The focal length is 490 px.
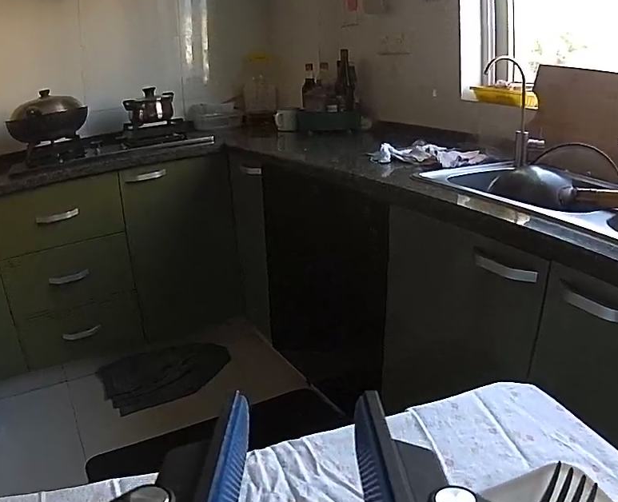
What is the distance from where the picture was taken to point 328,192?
121.6 centimetres

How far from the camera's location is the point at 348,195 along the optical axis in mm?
1149

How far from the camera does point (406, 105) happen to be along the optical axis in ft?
5.599

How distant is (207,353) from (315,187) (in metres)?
0.921

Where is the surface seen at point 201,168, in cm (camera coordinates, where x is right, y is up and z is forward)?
(-38.3, 29.9, 171.8)

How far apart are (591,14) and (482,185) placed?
673 mm

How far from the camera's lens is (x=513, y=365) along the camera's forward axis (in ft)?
2.616

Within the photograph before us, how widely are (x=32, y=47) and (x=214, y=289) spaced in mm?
1312

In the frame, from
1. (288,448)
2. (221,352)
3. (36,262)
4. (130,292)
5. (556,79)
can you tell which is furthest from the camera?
(221,352)

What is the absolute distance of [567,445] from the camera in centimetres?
38.3

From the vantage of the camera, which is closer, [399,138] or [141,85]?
[399,138]

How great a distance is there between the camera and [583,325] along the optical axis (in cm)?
65.5

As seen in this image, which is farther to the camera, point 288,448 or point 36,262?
point 36,262

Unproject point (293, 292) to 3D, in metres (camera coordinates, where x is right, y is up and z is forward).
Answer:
(-0.050, -0.128, 1.533)

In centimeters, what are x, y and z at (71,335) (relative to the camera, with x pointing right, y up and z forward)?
(-87.2, -29.9, 164.3)

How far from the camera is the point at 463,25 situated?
140.8cm

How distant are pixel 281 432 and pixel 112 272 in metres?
0.816

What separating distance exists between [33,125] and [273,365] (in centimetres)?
124.6

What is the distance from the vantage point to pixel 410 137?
159.6 cm

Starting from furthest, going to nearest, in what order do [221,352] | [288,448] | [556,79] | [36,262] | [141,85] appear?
[141,85], [221,352], [36,262], [556,79], [288,448]

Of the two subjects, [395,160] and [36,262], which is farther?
[36,262]

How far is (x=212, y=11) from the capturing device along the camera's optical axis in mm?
2102

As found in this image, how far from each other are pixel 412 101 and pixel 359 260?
0.795 meters
